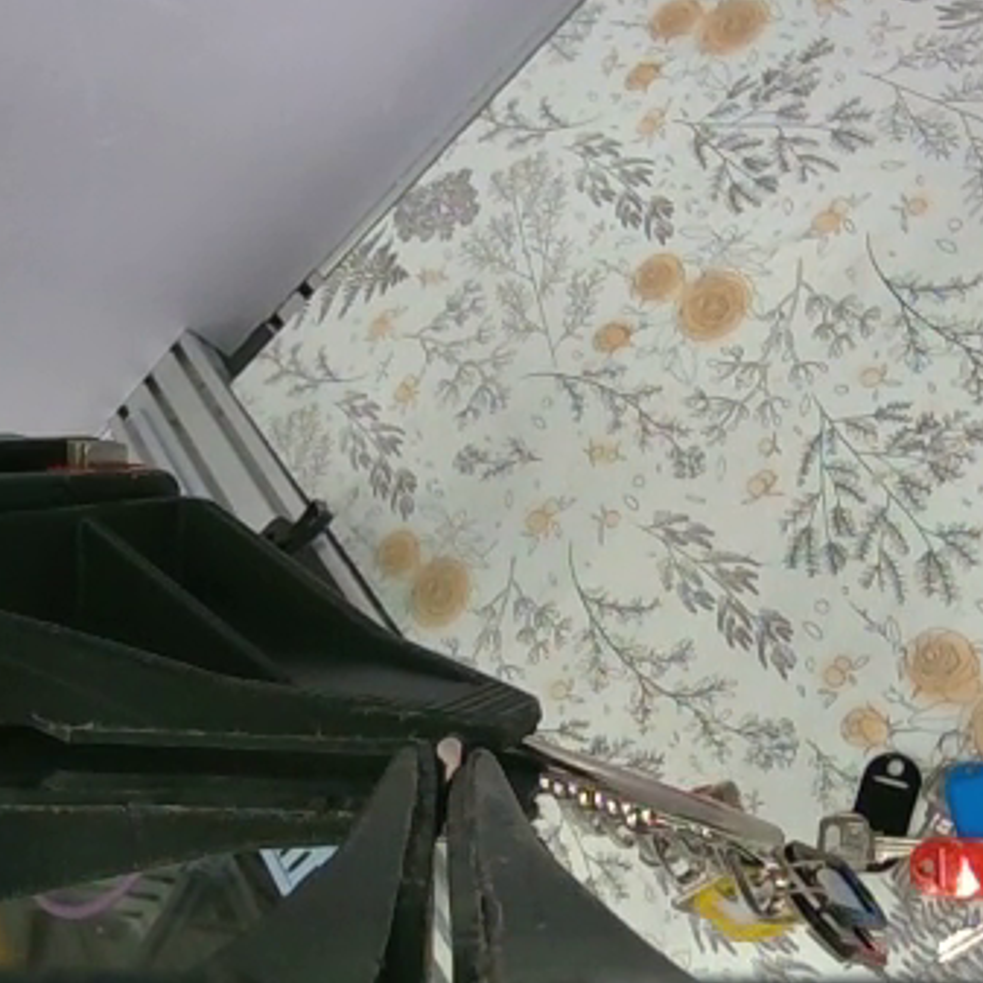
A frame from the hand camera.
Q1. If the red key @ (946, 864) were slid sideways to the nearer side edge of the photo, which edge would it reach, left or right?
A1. Right.

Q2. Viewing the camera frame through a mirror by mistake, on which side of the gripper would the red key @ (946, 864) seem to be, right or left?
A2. Left.

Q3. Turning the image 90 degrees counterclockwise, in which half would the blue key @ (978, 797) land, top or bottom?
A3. Top.

